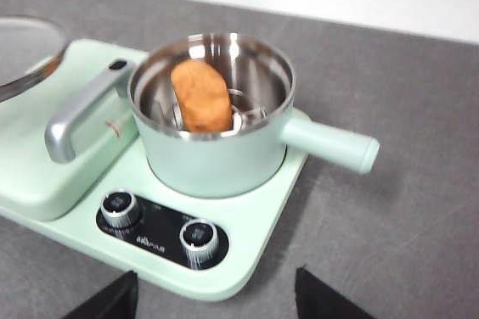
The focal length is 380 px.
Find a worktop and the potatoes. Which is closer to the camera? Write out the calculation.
Worktop: at (411, 243), depth ≈ 39.4 cm
Potatoes: at (201, 94), depth ≈ 35.3 cm
Compare the depths: 35.3 < 39.4
Answer: potatoes
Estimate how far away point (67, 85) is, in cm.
45.8
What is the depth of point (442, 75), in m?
0.559
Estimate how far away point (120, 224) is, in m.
0.356
